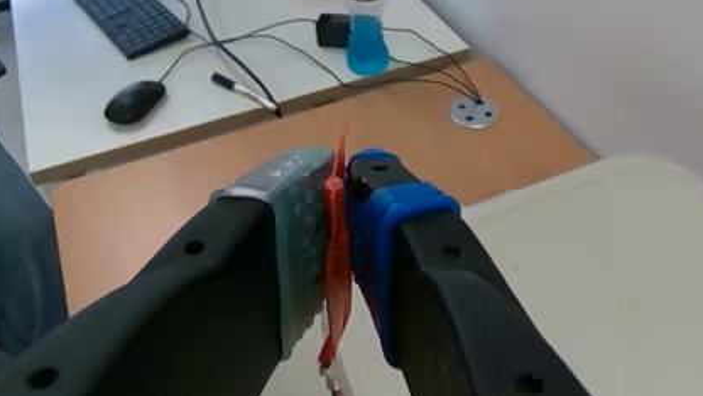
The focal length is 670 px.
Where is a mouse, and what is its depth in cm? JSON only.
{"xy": [139, 99], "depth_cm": 96.8}
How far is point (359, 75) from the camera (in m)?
1.05
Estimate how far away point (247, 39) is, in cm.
112.2
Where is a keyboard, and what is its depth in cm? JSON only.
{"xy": [129, 14], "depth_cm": 115.9}
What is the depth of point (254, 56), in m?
1.08
